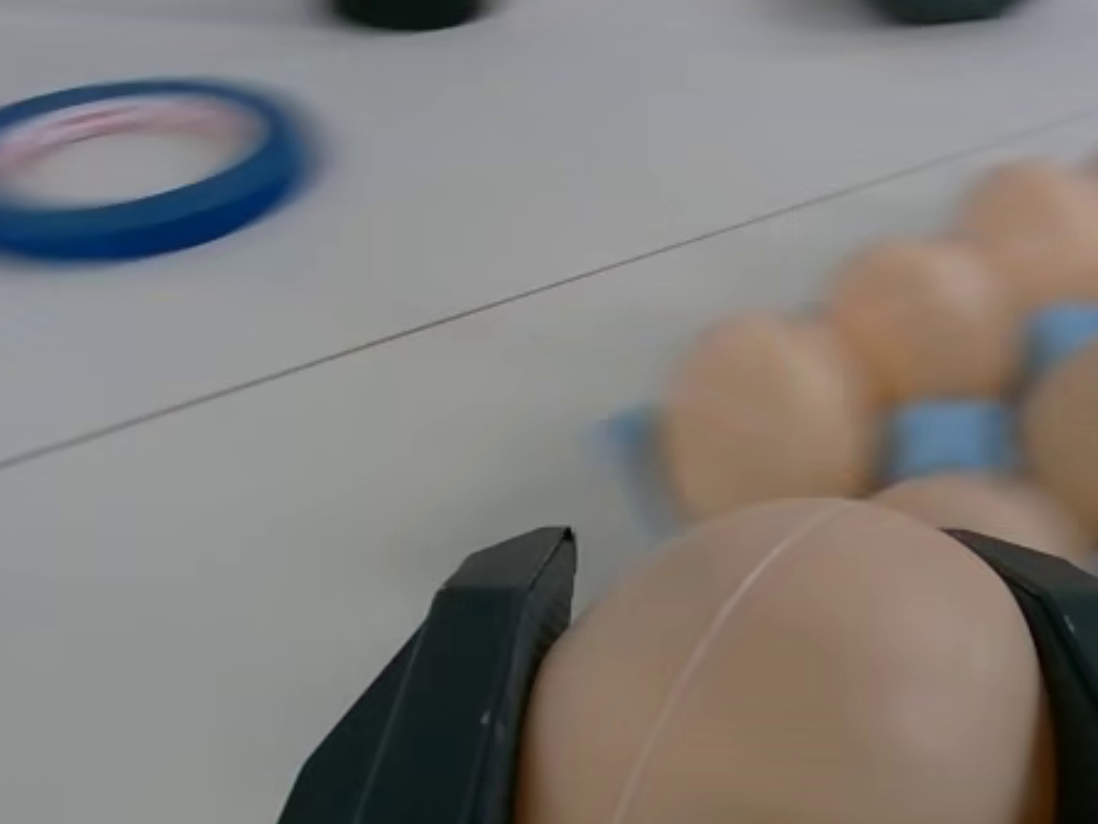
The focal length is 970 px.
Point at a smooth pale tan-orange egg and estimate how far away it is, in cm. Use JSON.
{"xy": [787, 790], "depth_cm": 6.3}
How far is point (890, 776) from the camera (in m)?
0.064
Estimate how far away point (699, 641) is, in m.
0.069
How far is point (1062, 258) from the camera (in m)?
0.209
